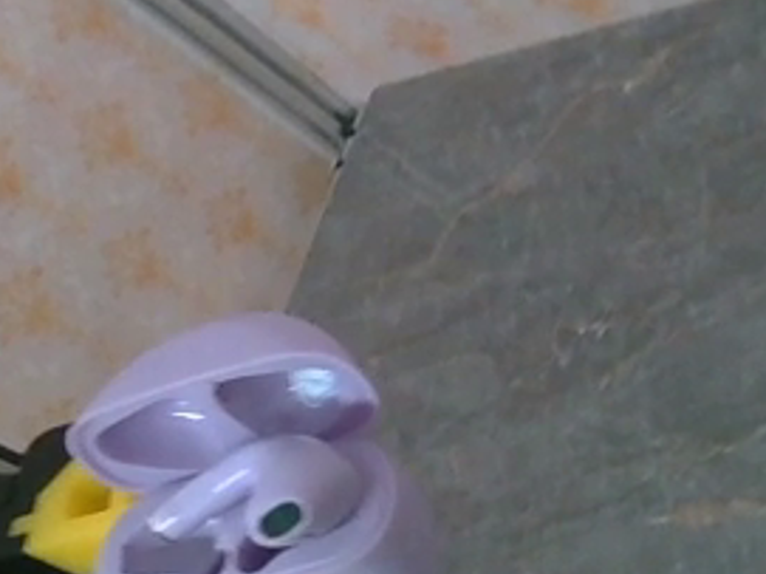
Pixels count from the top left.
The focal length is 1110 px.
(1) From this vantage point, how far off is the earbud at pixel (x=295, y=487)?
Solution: Approx. 14.2 cm.
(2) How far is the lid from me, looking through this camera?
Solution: Approx. 15.0 cm.
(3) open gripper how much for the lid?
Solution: Approx. 1.9 cm.
